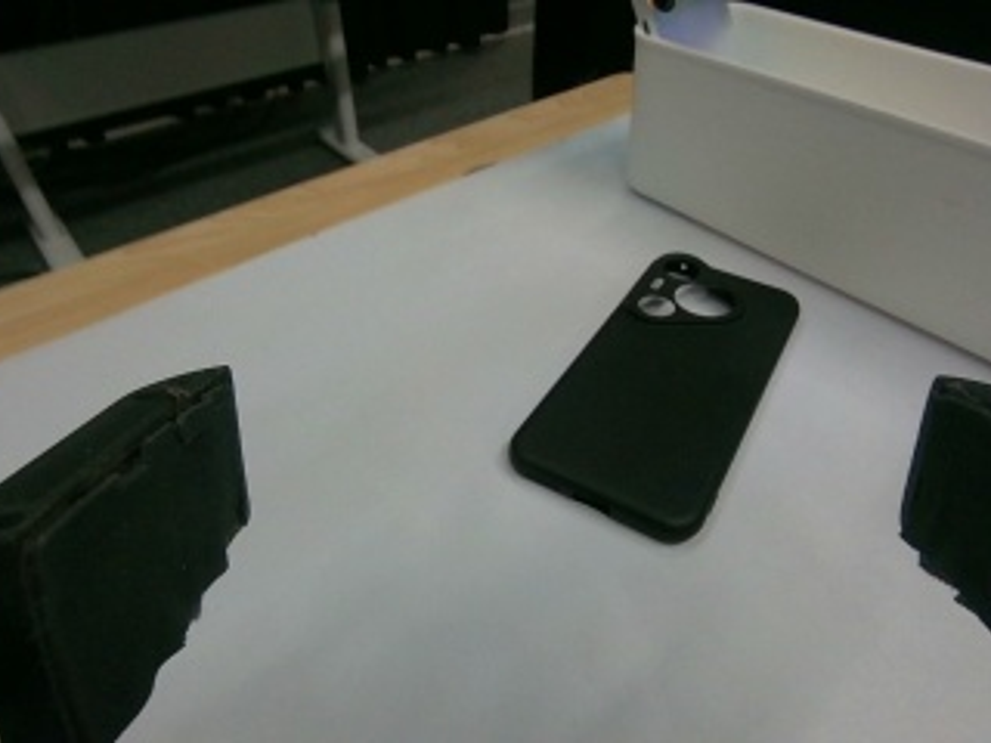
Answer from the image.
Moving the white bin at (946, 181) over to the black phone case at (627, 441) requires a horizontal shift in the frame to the left.
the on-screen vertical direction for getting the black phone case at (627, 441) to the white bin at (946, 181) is up
